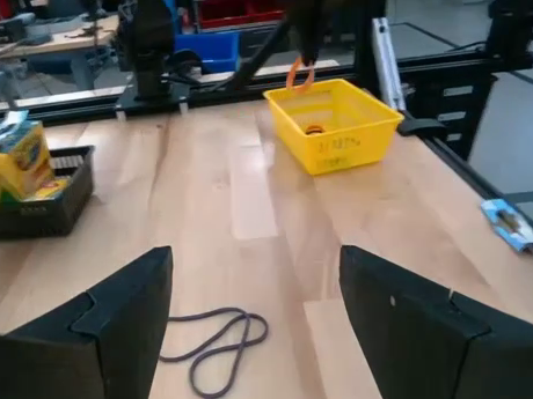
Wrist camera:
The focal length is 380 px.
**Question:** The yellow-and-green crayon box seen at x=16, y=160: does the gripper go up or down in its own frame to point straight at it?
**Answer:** down

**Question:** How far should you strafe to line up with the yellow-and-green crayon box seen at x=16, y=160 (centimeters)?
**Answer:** left: 20.5 centimeters

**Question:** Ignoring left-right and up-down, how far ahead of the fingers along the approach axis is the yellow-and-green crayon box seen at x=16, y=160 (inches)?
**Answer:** approximately 9.5 inches

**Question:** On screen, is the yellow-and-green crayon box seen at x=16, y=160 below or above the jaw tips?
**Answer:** above

